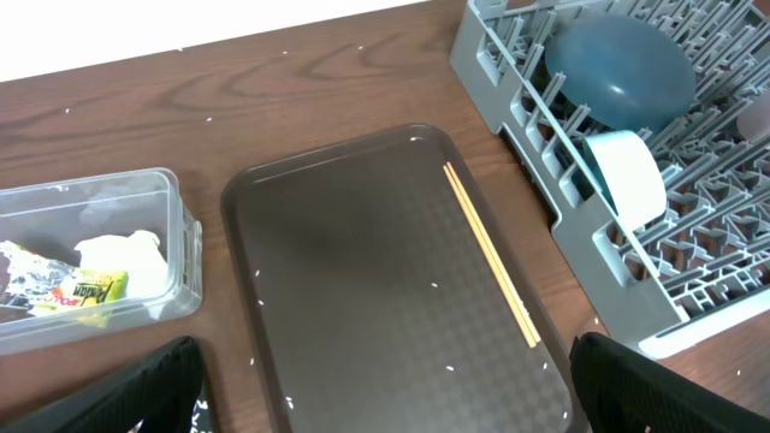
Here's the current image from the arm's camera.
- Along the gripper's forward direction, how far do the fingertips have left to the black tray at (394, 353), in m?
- ~0.230m.
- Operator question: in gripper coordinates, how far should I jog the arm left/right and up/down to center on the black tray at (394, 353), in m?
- Right 0.006m, then down 0.233m.
